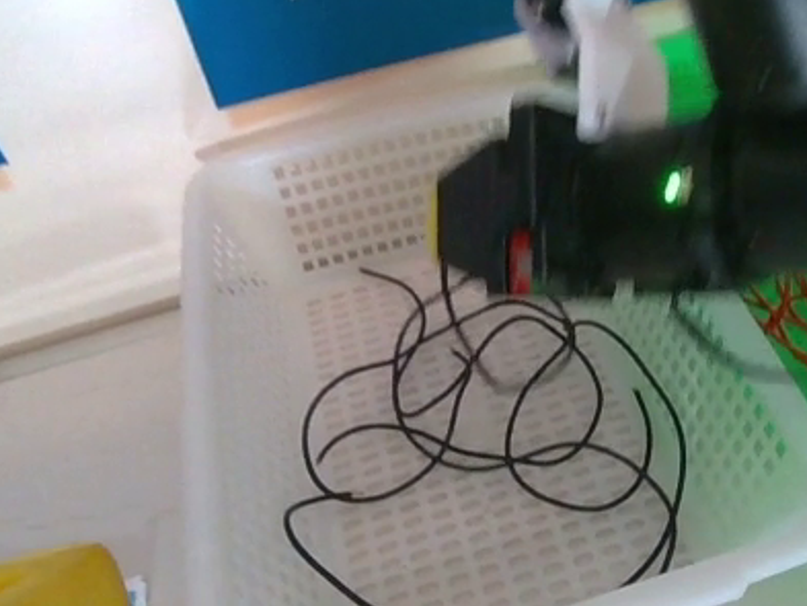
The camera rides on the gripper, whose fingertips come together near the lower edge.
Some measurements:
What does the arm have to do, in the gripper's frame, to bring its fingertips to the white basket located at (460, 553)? left 3.1 centimetres / down 23.4 centimetres / forward 24.6 centimetres
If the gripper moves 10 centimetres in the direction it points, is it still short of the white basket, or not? yes
